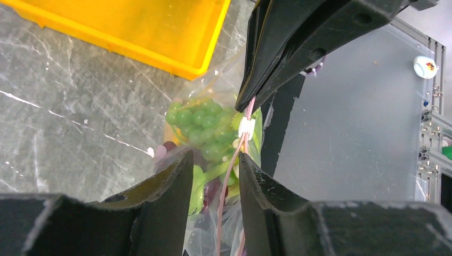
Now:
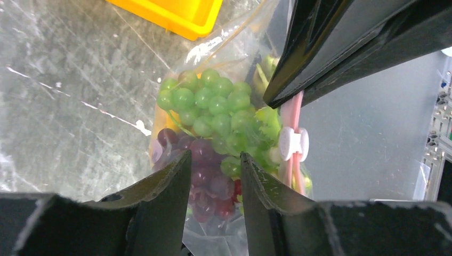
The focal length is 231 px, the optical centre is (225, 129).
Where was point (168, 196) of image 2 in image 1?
on the gripper
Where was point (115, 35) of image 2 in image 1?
[130, 81]
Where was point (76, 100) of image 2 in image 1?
[99, 133]
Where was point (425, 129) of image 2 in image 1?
[415, 145]
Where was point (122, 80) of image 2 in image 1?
[135, 115]
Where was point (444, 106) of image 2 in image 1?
[429, 123]
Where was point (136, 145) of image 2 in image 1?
[147, 168]
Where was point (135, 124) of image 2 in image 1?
[146, 151]
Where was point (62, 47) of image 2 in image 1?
[89, 92]
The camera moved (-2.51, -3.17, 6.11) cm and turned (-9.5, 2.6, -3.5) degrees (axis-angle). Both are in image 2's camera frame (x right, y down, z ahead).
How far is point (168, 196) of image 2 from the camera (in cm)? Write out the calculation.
Match in image 1: it moves with the camera, so can't triangulate
Estimated depth ≈ 8.8 cm
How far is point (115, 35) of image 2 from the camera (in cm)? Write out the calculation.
Match in image 1: (130, 81)
Lens distortion: small
Corrected for the turn = (130, 81) rotated by (9.5, -2.6, 3.5) degrees = (117, 31)
Parallax in y = 31 − 35 = -4 px, too small to triangulate
Estimated depth ≈ 36.0 cm
